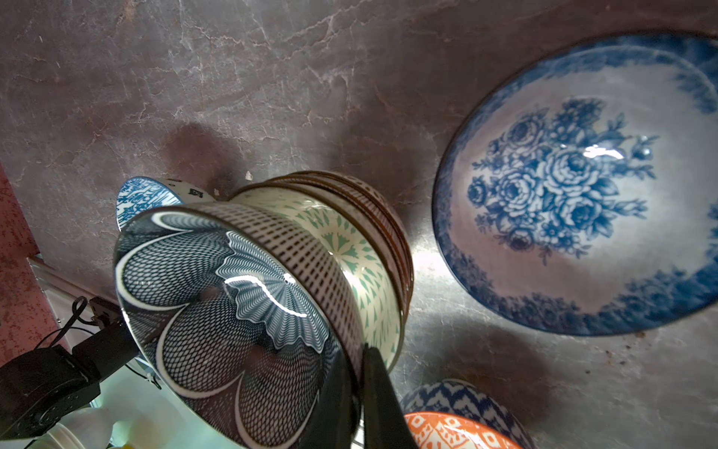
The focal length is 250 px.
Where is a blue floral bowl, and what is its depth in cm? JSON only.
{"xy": [574, 208], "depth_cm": 14.4}
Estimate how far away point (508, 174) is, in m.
0.150
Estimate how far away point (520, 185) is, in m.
0.151
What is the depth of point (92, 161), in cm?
31.3
